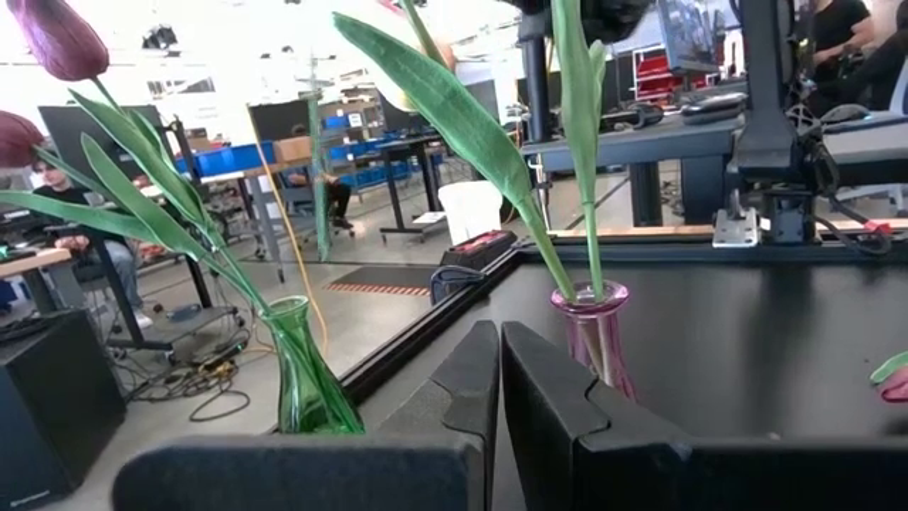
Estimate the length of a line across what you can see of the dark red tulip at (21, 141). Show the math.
True size ≈ 2.8 cm
Endpoints: (21, 118), (21, 166)
Size in the image = 166 − 118 = 48 px
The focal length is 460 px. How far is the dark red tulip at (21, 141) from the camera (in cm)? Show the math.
Depth = focal length × true size ÷ size in the image = 460 × 2.8 ÷ 48 = 26.8 cm
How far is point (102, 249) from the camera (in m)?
2.526
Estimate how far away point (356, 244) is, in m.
4.560
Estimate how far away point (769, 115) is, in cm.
51.1
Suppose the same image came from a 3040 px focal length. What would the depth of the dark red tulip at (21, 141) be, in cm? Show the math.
Depth = focal length × true size ÷ size in the image = 3040 × 2.8 ÷ 48 = 177.3 cm
